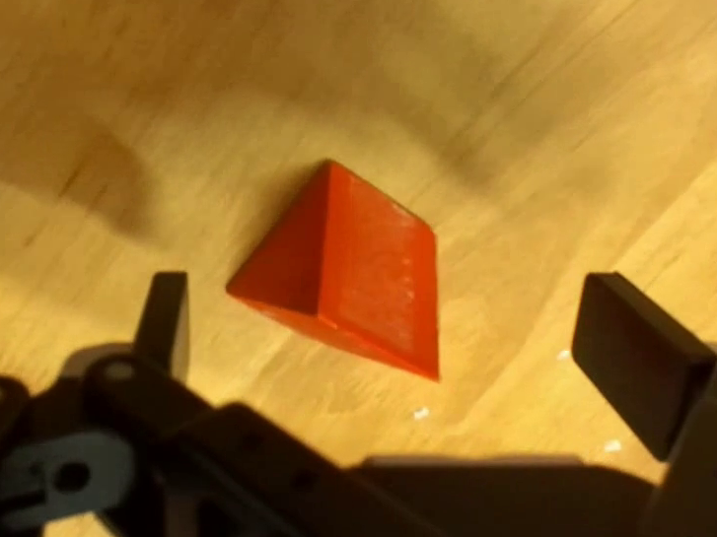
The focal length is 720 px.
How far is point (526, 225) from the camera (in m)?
0.21
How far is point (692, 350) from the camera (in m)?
0.13
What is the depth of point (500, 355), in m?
0.23
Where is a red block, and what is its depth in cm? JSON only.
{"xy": [338, 273], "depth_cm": 16.3}
